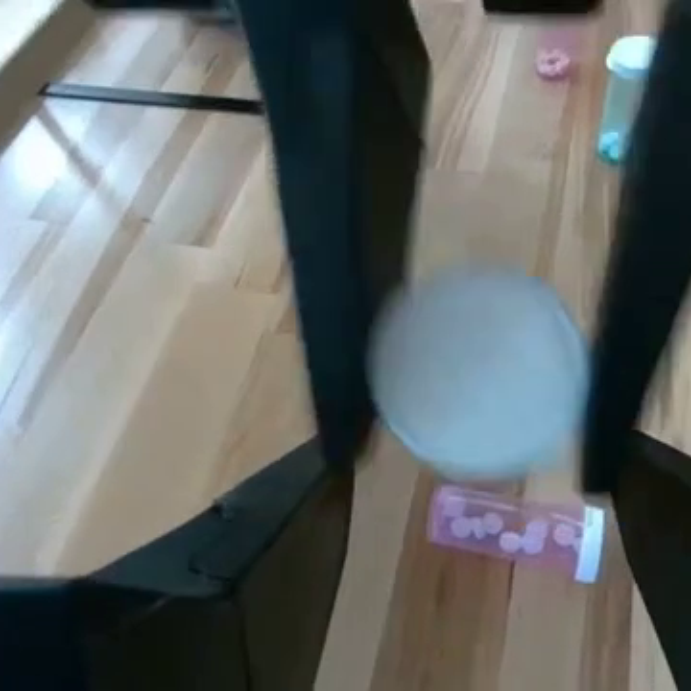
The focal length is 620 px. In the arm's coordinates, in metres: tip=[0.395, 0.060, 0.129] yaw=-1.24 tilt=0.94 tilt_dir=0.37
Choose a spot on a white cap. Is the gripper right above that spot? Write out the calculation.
White cap: at (632, 50)
Spot straight below the gripper: (495, 459)
Offset right in the image ≈ 0.080 m
Offset up in the image ≈ 0.243 m
Image right, in the arm's axes = (cos(yaw), sin(yaw)) = (cos(-1.24), sin(-1.24)) = (0.325, -0.946)
Image up, in the arm's axes = (-sin(yaw), cos(yaw)) = (0.946, 0.325)
Move = offset right × image right + offset up × image up = 0.080 × (0.325, -0.946) + 0.243 × (0.946, 0.325) = (0.256, 0.003) m
New position = tip + move = (0.395, 0.060) + (0.256, 0.003) = (0.651, 0.063) m
Length of the move = √(0.256² + 0.003²) = 0.256 m
Lined up (within 0.02 m)? 0.256 ≥ 0.02, so no
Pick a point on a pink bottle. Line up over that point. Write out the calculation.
Pink bottle: at (538, 534)
Spot straight below the gripper: (495, 459)
Offset right in the image ≈ 0.019 m
Offset up in the image ≈ 0.030 m, ignoring height (the point only appears below the landing spot because of the viewpoint)
Image right, in the arm's axes = (cos(yaw), sin(yaw)) = (cos(-1.24), sin(-1.24)) = (0.325, -0.946)
Image up, in the arm's axes = (-sin(yaw), cos(yaw)) = (0.946, 0.325)
Move = offset right × image right + offset up × image up = 0.019 × (0.325, -0.946) + 0.030 × (0.946, 0.325) = (0.035, -0.008) m
New position = tip + move = (0.395, 0.060) + (0.035, -0.008) = (0.430, 0.052) m
Length of the move = √(0.035² + (-0.008)²) = 0.036 m
Lined up before the move (within 0.02 m)? 0.036 ≥ 0.02, so no
